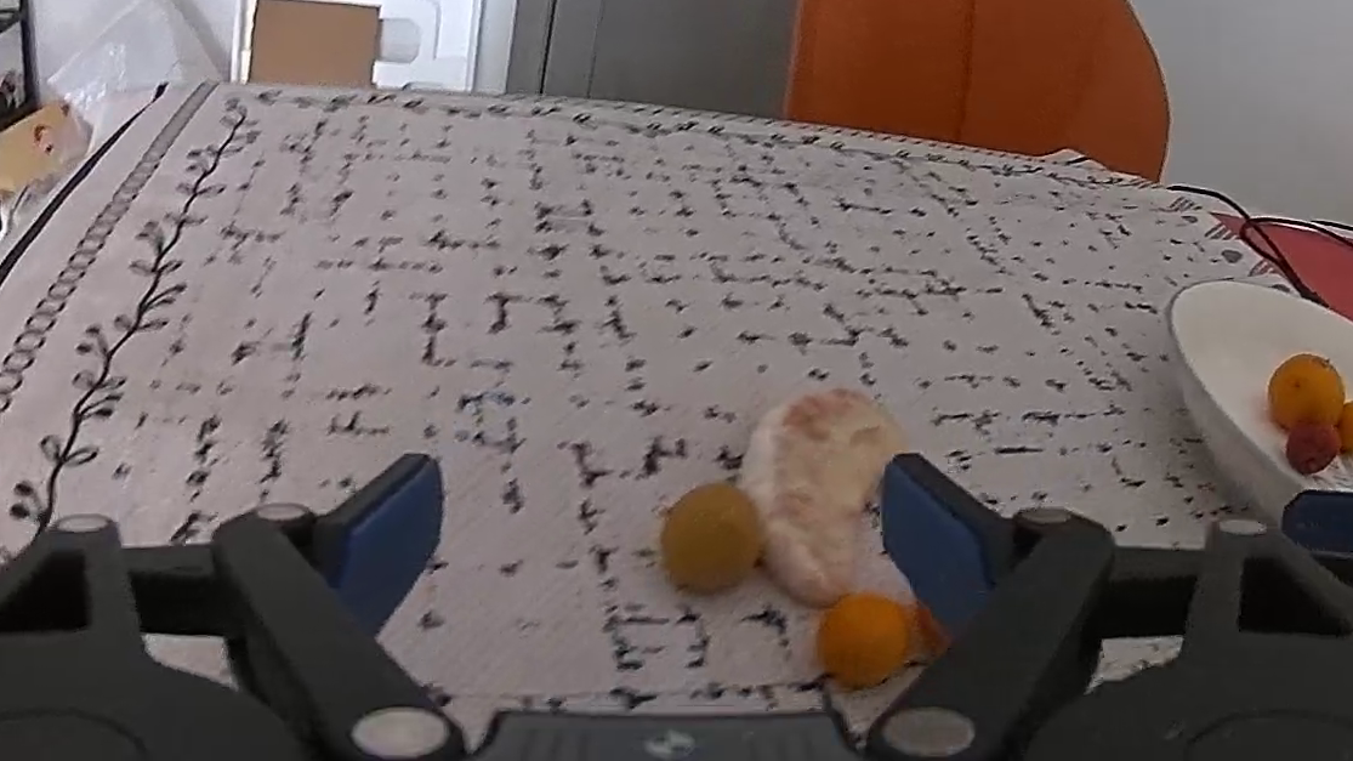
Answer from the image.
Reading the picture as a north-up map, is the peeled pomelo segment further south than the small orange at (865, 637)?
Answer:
no
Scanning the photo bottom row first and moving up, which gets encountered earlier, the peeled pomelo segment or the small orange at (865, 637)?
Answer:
the small orange
